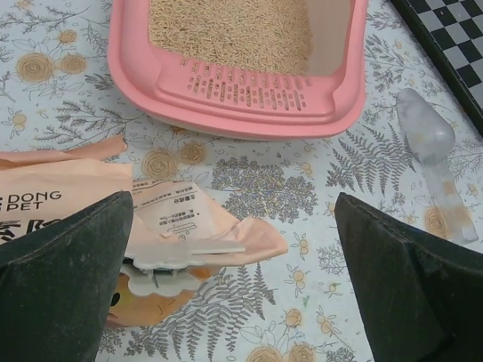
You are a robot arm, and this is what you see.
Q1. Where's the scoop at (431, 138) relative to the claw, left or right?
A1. right

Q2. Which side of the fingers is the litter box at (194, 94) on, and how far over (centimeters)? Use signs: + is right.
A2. -4.1

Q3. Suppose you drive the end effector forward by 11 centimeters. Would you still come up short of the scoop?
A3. yes

